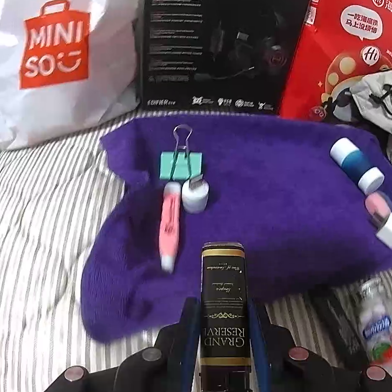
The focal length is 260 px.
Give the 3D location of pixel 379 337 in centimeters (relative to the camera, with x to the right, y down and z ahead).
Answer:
(13.9, 10.3, 13.6)

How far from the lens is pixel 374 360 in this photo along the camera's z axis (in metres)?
0.130

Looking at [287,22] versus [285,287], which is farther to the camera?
[287,22]

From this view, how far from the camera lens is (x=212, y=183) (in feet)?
0.856

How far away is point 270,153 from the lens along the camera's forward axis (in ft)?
1.000

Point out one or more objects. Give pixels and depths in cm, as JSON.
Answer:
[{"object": "black tin", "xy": [224, 318], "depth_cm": 10.6}, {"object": "purple towel", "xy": [270, 218], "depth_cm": 23.5}, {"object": "striped bed", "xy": [19, 263], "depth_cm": 19.3}, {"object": "pink pen", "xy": [170, 224], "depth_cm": 21.0}]

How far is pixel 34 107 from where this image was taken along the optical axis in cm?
25.8

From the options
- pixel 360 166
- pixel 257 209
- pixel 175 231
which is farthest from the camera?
pixel 360 166

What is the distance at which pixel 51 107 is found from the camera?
26.7 centimetres

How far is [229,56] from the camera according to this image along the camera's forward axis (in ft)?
1.034

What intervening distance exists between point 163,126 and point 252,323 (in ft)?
0.791

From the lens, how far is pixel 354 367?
13.2cm

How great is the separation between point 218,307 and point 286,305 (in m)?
0.099

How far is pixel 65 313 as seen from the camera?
16.7 cm

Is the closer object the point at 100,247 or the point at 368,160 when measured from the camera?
the point at 100,247

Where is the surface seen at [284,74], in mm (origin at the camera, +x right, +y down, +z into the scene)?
(122, -185, 335)

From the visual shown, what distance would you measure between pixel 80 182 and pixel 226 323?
22.8 cm
